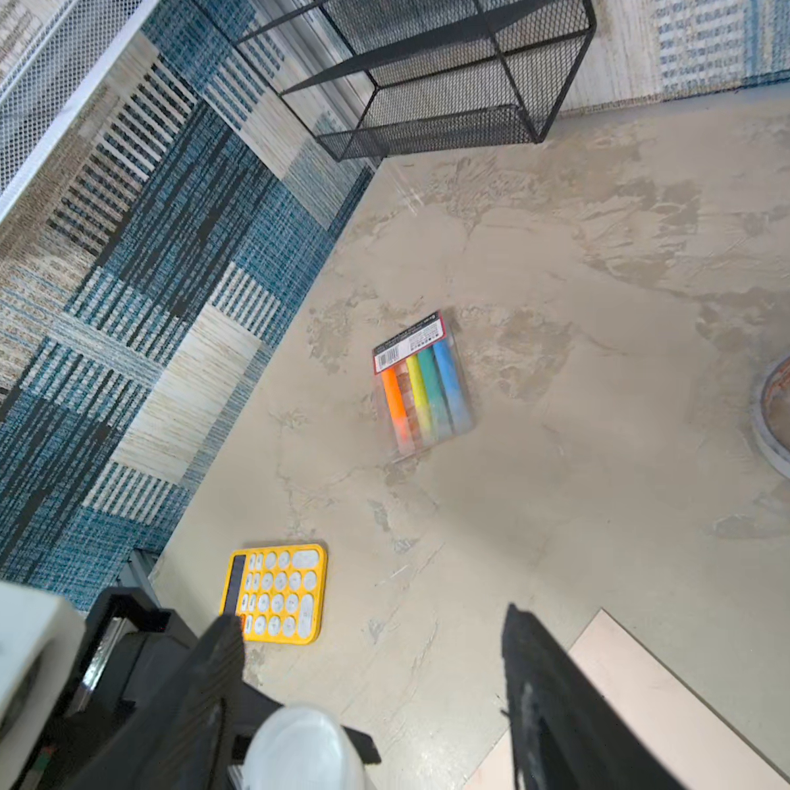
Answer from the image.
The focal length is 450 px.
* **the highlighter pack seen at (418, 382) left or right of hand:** Right.
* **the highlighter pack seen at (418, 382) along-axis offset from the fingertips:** 34.9 cm.
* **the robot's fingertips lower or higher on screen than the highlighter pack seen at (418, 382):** Lower.
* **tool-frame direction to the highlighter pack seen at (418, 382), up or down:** Down.
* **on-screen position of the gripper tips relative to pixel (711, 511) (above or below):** Below.
